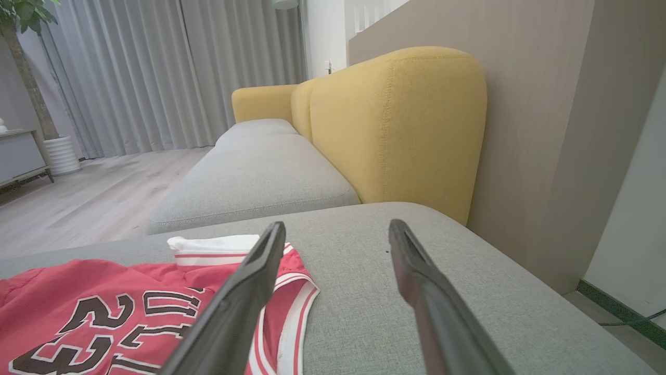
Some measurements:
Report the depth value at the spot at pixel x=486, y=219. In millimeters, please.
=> It's 717mm away.
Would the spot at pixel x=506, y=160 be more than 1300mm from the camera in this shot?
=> no
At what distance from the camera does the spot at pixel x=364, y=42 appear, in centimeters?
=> The camera is 140cm from the spot at pixel x=364, y=42.
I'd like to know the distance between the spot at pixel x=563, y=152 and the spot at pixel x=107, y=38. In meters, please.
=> About 4.06m apart.
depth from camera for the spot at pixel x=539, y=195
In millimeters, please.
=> The spot at pixel x=539, y=195 sits about 536mm away.
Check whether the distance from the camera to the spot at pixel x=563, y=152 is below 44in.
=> yes
